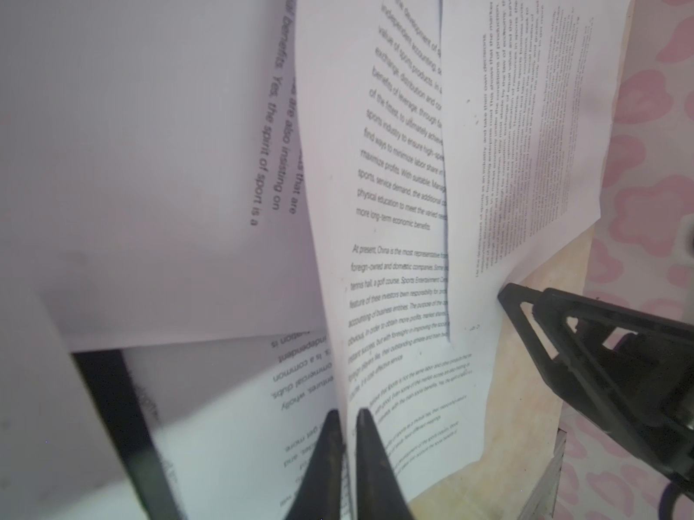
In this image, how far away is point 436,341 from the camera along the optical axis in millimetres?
177

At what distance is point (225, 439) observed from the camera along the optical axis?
0.335 feet

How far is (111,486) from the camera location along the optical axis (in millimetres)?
82

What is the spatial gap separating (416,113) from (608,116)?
0.310 m

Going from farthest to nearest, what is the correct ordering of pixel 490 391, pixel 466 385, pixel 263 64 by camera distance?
1. pixel 490 391
2. pixel 466 385
3. pixel 263 64

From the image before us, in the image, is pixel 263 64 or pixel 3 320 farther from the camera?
pixel 263 64

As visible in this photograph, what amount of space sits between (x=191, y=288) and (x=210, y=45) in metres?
0.062

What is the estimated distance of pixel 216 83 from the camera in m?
0.078

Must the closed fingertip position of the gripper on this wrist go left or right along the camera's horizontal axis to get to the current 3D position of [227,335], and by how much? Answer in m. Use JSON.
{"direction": "left", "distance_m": 0.038}

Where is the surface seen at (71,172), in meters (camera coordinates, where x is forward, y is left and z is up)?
(0.065, 0.061, 0.018)

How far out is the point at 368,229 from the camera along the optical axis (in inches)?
4.78

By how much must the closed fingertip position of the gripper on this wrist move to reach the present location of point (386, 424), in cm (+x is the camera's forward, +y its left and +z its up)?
(6.3, -2.2, -3.2)

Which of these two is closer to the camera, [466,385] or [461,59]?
[461,59]

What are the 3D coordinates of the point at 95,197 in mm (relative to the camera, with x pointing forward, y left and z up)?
(68, 59, 14)

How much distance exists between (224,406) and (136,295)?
4.6 cm

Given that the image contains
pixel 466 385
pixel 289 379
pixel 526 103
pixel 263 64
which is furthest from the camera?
pixel 466 385

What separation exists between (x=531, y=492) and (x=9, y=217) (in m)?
0.578

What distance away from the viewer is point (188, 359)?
89 mm

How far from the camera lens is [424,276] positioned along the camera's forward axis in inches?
6.13

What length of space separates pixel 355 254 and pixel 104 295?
0.079 metres

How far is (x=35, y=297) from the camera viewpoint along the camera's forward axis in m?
0.065

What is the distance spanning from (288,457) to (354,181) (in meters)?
0.109

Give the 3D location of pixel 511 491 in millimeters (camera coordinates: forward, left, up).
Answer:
(348, -197, -259)

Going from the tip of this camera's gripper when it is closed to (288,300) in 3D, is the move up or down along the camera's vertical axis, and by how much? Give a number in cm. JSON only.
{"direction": "up", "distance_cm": 3.7}

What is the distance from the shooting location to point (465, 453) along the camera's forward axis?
9.30 inches

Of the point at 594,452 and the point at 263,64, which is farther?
the point at 594,452

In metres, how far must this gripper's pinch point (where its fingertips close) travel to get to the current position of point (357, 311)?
0.043
